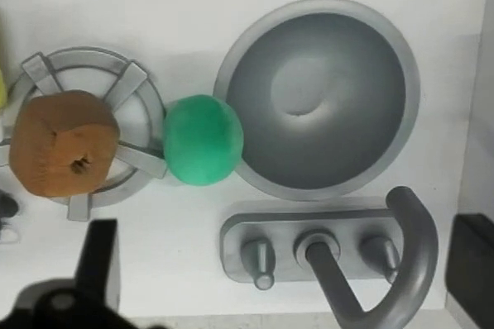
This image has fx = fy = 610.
Query: After swapping the brown toy with the green ball, is the brown toy on the left or right side of the green ball, as seen by the camera?
a. left
b. right
Result: b. right
Query: If you edit the photo so the brown toy and the green ball trade places, would the green ball then be on the right or left of the brown toy?
a. right
b. left
Result: b. left
